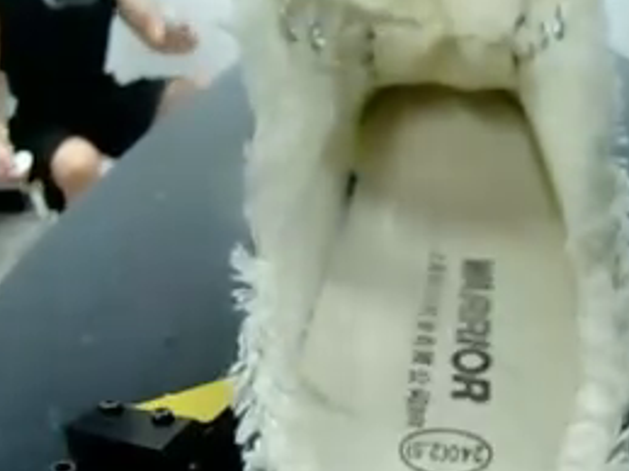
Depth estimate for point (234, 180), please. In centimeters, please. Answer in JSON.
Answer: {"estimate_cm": 25.9}
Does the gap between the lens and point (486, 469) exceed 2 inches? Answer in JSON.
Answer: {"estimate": true}
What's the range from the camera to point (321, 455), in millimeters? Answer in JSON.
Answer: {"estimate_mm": 91}
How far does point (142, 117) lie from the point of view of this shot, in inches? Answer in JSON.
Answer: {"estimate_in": 48.7}
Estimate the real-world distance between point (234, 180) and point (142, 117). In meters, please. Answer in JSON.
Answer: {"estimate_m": 1.088}
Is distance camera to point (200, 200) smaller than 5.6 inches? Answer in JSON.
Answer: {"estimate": false}
